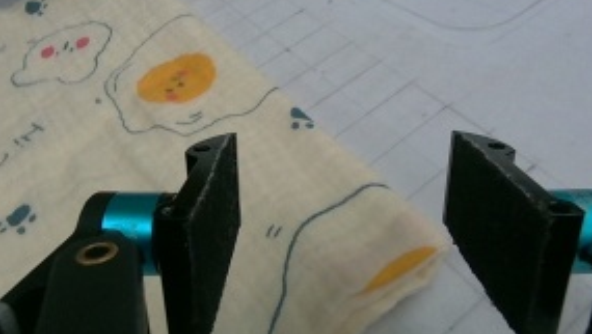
**Question:** distance from the surface at (329, 71) to the surface at (356, 106) in mm? Format: JSON
**Answer:** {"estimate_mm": 26}

**Question:** What is the Euclidean distance between the surface at (212, 123) and the surface at (572, 223) in mm? Format: JSON
**Answer:** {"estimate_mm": 154}

**Question:** What's the depth to the surface at (329, 71) in mm? Format: JSON
**Answer:** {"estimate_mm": 201}

**Question:** Which one is farther, camera-wise: the surface at (212, 123) or the surface at (572, 223)? Format: JSON
**Answer:** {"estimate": "surface at (212, 123)"}

**Question:** Let me know the depth of the surface at (435, 127). Report lengths in mm. Format: JSON
**Answer:** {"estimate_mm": 172}

